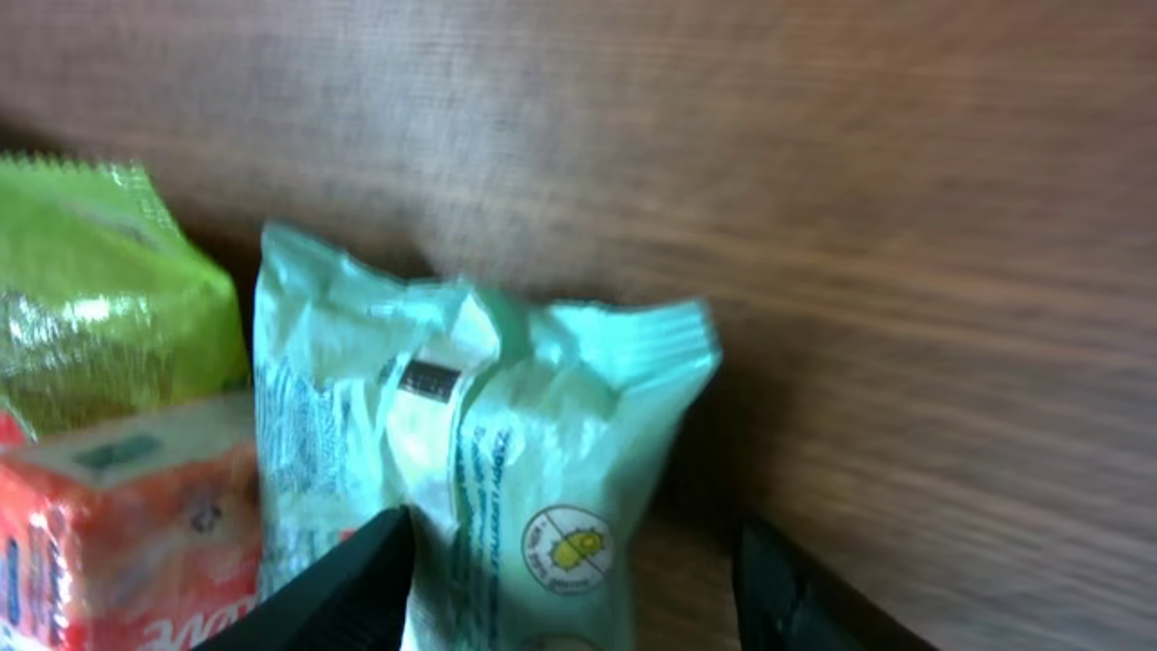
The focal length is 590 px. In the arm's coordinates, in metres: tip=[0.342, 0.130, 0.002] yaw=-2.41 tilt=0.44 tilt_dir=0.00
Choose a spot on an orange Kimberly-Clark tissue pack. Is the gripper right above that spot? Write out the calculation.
Orange Kimberly-Clark tissue pack: pixel (131, 518)
Going straight down, the gripper lands at: (571, 539)
Gap right in the image ≈ -0.061 m
Gap up in the image ≈ 0.005 m
Image right, in the arm's axes = (cos(yaw), sin(yaw)) = (cos(-2.41), sin(-2.41)) = (-0.744, -0.668)
Image up, in the arm's axes = (-sin(yaw), cos(yaw)) = (0.668, -0.744)
Move = gap right × image right + gap up × image up = -0.061 × (-0.744, -0.668) + 0.005 × (0.668, -0.744) = (0.049, 0.037) m
New position = tip + move = (0.342, 0.130) + (0.049, 0.037) = (0.391, 0.167) m
Distance to move = √(0.049² + 0.037²) = 0.061 m
Lined up (within 0.02 m)? 0.061 ≥ 0.02, so no
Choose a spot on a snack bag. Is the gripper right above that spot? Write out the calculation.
Snack bag: pixel (472, 405)
Going straight down, the gripper lands at: (571, 539)
Gap right in the image ≈ -0.008 m
Gap up in the image ≈ 0.026 m
Image right, in the arm's axes = (cos(yaw), sin(yaw)) = (cos(-2.41), sin(-2.41)) = (-0.744, -0.668)
Image up, in the arm's axes = (-sin(yaw), cos(yaw)) = (0.668, -0.744)
Move = gap right × image right + gap up × image up = -0.008 × (-0.744, -0.668) + 0.026 × (0.668, -0.744) = (0.023, -0.014) m
New position = tip + move = (0.342, 0.130) + (0.023, -0.014) = (0.365, 0.116) m
Distance to move = √(0.023² + (-0.014)²) = 0.027 m
Lined up (within 0.02 m)? 0.027 ≥ 0.02, so no
